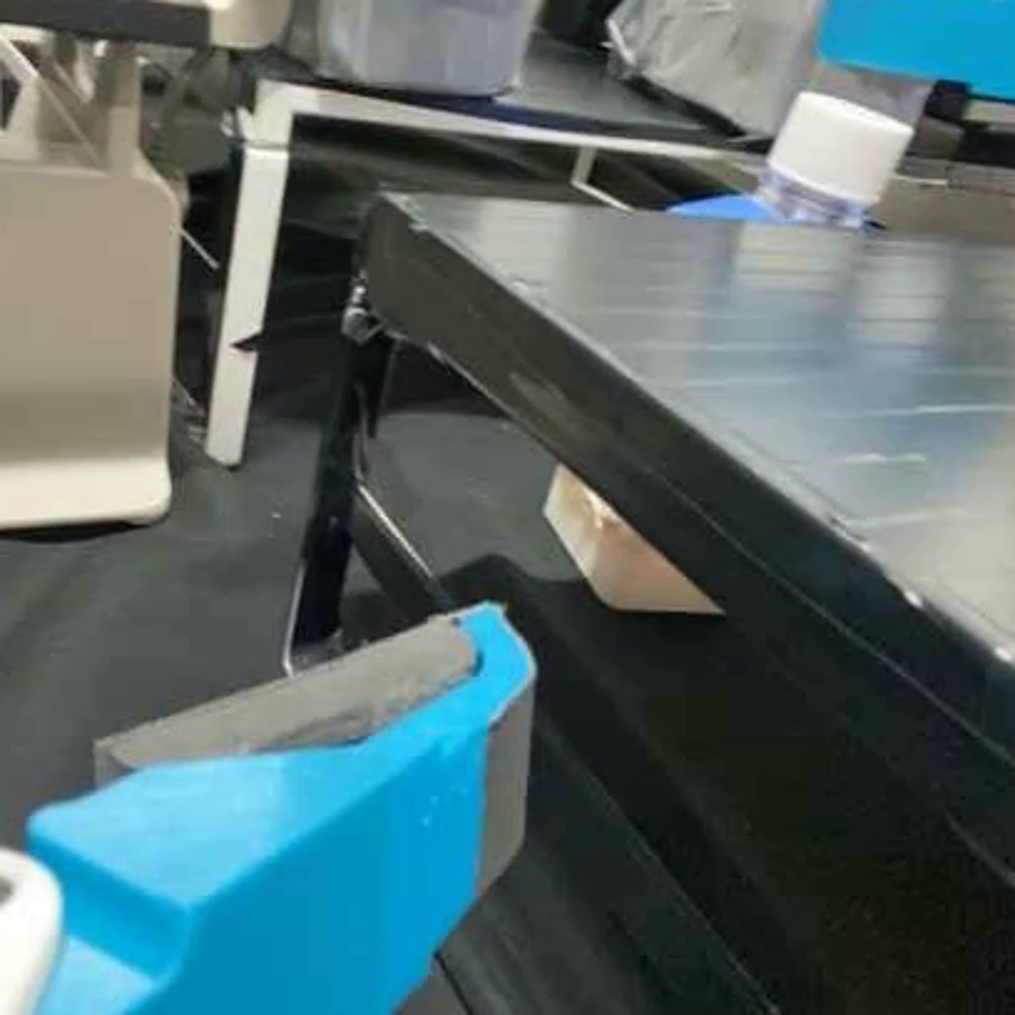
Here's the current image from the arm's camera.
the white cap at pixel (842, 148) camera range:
359 mm.
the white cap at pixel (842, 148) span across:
39 mm.
